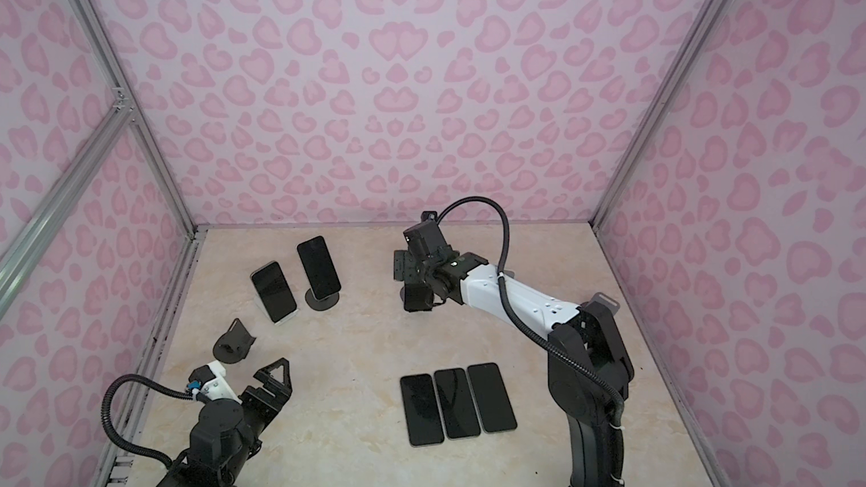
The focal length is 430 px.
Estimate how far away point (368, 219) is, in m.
1.249
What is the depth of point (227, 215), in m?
1.233
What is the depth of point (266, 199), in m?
1.187
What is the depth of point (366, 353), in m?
0.976
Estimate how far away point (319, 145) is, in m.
1.064
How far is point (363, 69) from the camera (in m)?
0.933
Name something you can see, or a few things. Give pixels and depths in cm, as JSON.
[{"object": "dark round front phone stand", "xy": [233, 347], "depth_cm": 92.2}, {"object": "silver smartphone on round stand", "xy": [319, 269], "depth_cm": 98.7}, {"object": "dark round stand", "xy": [319, 304], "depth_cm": 105.0}]
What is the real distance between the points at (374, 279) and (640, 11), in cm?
79.9
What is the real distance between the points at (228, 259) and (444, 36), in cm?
75.9
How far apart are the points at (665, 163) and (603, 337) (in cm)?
69.7
